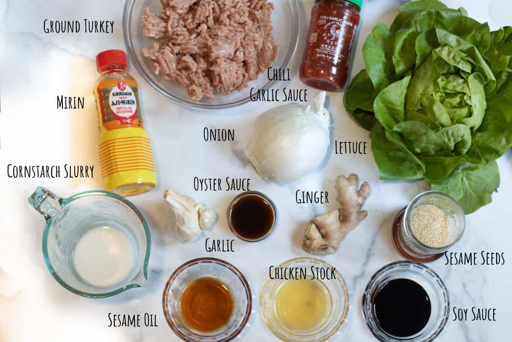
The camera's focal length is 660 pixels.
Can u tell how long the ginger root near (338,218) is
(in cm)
10
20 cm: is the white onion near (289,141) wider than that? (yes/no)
No.
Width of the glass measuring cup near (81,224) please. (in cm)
11
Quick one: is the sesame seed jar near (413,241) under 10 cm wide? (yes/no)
Yes.
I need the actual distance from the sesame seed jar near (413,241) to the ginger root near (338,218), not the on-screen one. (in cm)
8
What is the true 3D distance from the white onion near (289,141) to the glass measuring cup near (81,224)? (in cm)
24
